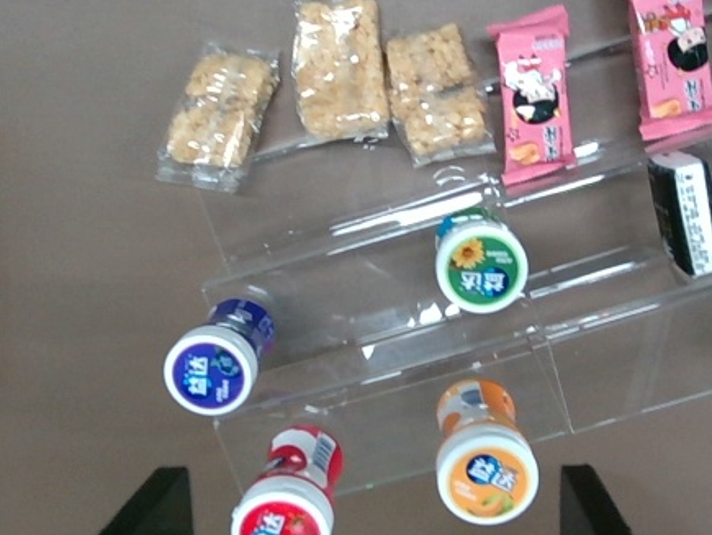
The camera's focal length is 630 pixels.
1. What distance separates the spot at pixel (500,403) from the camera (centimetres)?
Approx. 39.1 centimetres.
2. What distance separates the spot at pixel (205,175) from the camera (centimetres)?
Approx. 50.6 centimetres.
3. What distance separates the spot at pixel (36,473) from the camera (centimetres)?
Approx. 63.7 centimetres.
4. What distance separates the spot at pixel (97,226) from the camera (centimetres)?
Approx. 57.2 centimetres.
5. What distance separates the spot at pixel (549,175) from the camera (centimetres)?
Approx. 47.4 centimetres.
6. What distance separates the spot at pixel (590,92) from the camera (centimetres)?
Approx. 50.2 centimetres.
